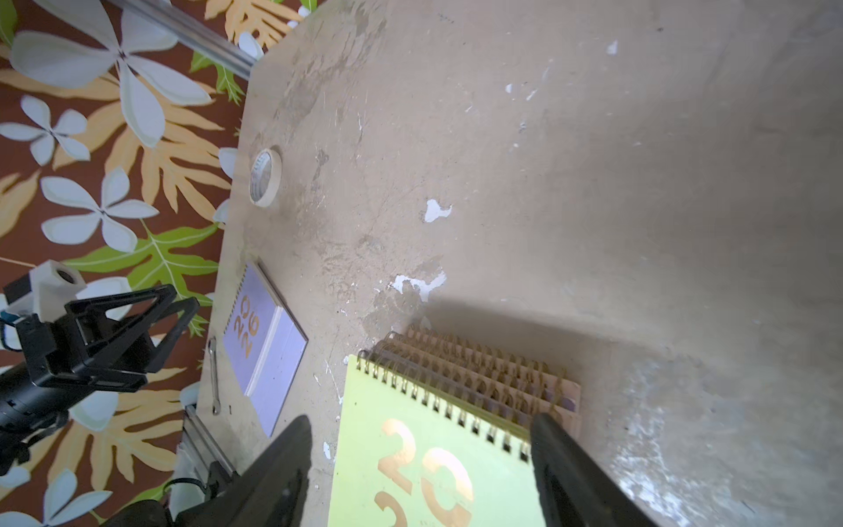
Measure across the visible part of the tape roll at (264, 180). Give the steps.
True span ~ 9.4 cm
Opposite edges: (261, 206), (269, 149)
Span in the image = sqrt((269 - 261)**2 + (206 - 149)**2) = 58 px
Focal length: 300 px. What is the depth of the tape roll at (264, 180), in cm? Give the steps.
Distance = focal length * true span / span in the image = 300 * 9.4 / 58 = 48.6 cm
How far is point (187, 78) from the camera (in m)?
0.622
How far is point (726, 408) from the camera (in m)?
0.144
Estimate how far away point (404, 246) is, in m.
0.294
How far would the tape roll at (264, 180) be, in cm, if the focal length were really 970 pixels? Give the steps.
Distance = focal length * true span / span in the image = 970 * 9.4 / 58 = 157.2 cm
